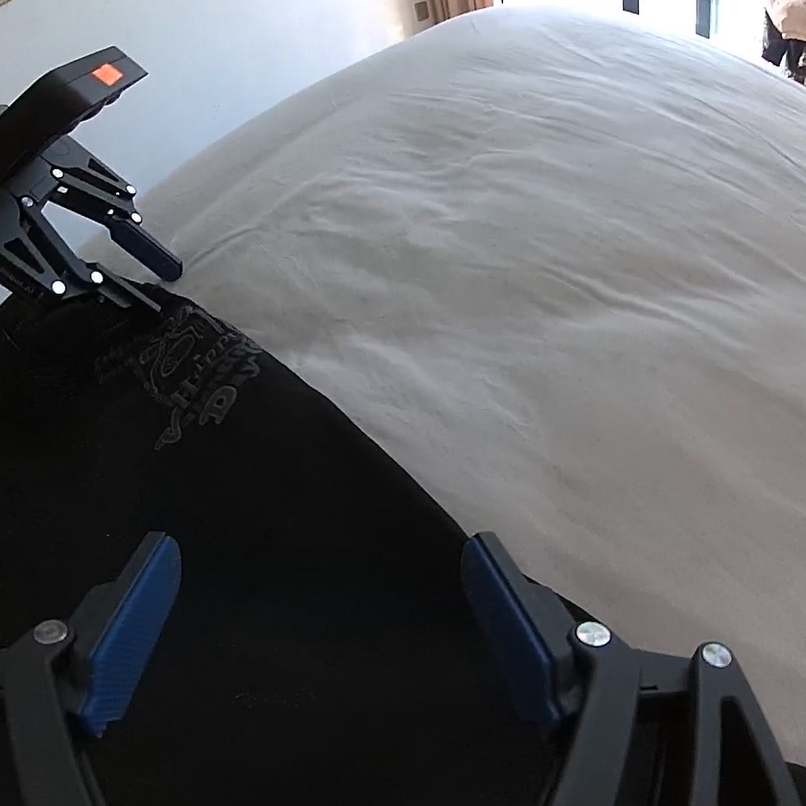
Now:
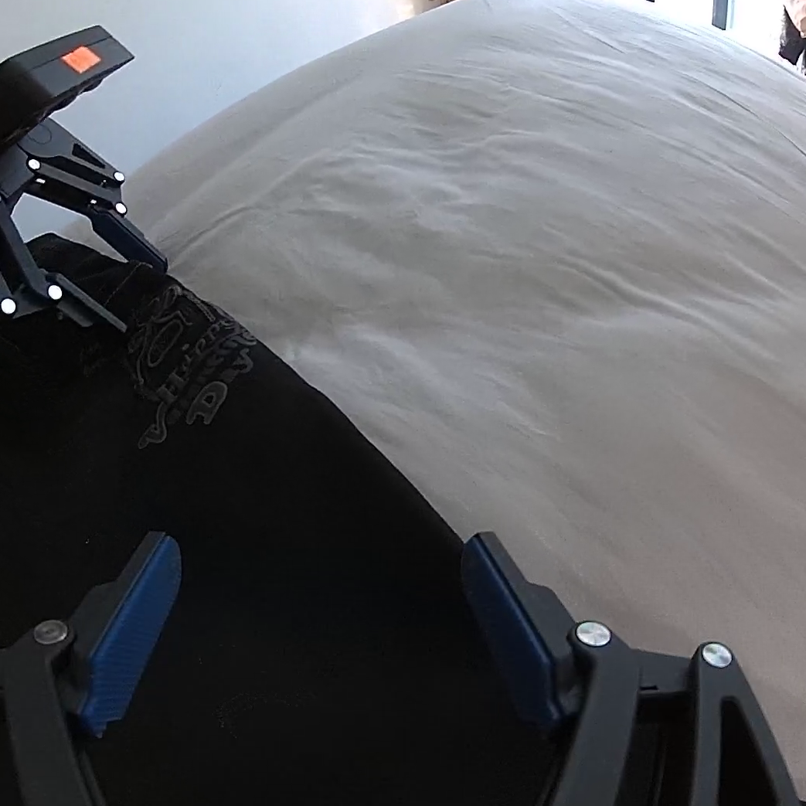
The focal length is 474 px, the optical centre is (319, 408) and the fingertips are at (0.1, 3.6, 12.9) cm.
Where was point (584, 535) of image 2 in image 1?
[582, 530]
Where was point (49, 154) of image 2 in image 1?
[69, 166]
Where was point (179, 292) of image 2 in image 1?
[191, 310]
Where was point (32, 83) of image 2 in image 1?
[71, 94]
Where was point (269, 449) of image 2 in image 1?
[277, 447]
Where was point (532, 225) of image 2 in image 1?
[517, 238]
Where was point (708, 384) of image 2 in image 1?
[700, 386]
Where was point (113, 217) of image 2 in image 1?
[130, 225]
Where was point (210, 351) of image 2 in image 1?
[220, 359]
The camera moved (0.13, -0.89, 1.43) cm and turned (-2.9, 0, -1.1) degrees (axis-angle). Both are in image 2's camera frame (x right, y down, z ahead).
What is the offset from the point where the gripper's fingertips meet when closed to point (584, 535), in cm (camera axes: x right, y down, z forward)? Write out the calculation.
Same point in image 1: (582, 530)
Lens distortion: too large to triangulate
Depth by eye ~ 14.1 cm
Right of the camera ~ 9.1 cm
Down from the camera ~ 4.4 cm
Offset = (right, down, depth) - fingertips = (9.1, 4.4, 14.1) - (0.1, 3.6, 12.9) = (9.0, 0.8, 1.2) cm
Would closing now pinch that exact spot? no
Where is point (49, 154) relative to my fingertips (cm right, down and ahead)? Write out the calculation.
Same point in image 1: (69, 166)
Lens distortion: too large to triangulate
Depth by eye ~ 20.1 cm
Right of the camera ~ -14.8 cm
Down from the camera ~ -13.9 cm
Offset = (right, down, depth) - fingertips = (-14.8, -13.9, 20.1) - (0.1, 3.6, 12.9) = (-14.9, -17.5, 7.2) cm
Would closing now pinch that exact spot? no
